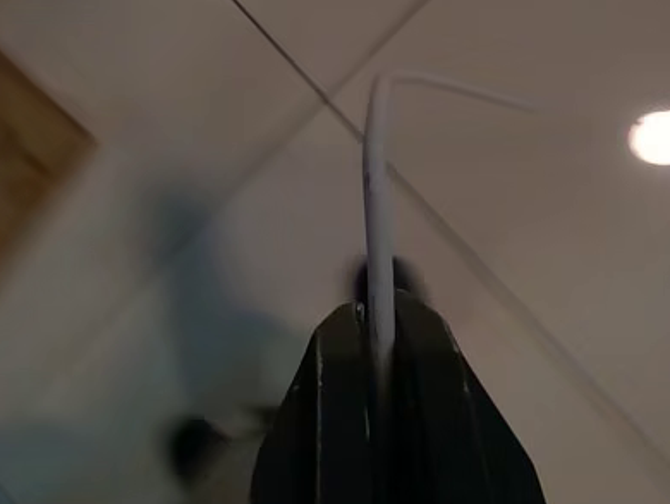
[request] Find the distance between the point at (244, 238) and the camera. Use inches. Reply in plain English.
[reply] From the viewpoint of this photo, the point at (244, 238) is 26.6 inches away.
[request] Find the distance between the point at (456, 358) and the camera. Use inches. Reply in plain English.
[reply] From the viewpoint of this photo, the point at (456, 358) is 3.3 inches away.
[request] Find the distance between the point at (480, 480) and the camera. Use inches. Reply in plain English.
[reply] From the viewpoint of this photo, the point at (480, 480) is 2.8 inches away.
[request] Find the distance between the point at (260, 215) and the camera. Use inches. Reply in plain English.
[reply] From the viewpoint of this photo, the point at (260, 215) is 26.4 inches away.
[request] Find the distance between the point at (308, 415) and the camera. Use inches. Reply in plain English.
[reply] From the viewpoint of this photo, the point at (308, 415) is 3.1 inches away.
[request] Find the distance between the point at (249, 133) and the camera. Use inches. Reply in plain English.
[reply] From the viewpoint of this photo, the point at (249, 133) is 26.3 inches away.
